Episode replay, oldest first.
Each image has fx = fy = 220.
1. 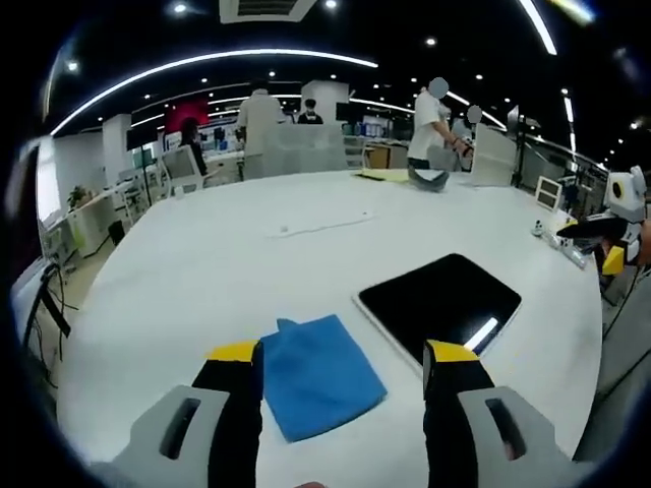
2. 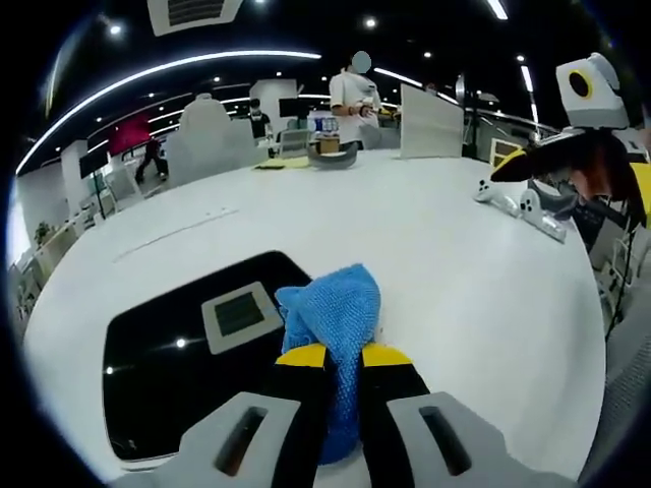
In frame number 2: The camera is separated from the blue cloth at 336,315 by 11.4 centimetres.
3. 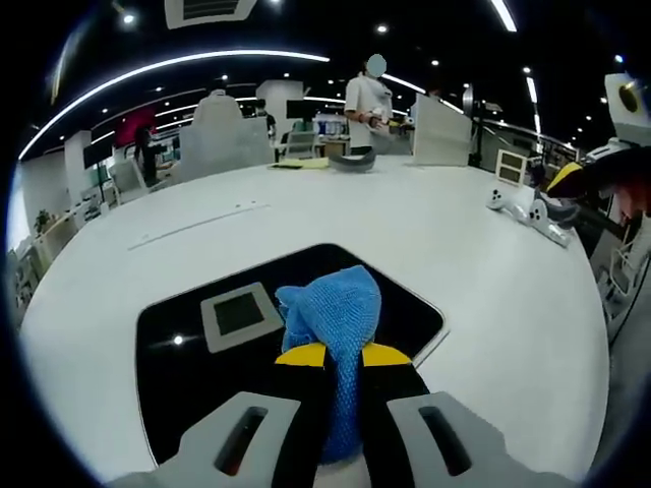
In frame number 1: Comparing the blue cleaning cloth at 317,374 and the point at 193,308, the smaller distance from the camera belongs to the blue cleaning cloth at 317,374.
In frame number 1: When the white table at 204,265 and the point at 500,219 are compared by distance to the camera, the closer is the white table at 204,265.
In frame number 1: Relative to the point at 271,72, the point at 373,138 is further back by 150.3 centimetres.
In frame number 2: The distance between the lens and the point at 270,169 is 74.8 centimetres.
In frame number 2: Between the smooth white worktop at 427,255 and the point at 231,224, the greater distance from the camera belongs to the point at 231,224.
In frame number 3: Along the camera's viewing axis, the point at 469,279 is 19.5 centimetres out.
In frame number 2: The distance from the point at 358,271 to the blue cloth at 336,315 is 4.6 centimetres.
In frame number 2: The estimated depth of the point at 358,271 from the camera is 15.3 centimetres.
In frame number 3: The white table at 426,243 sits 26.2 centimetres from the camera.
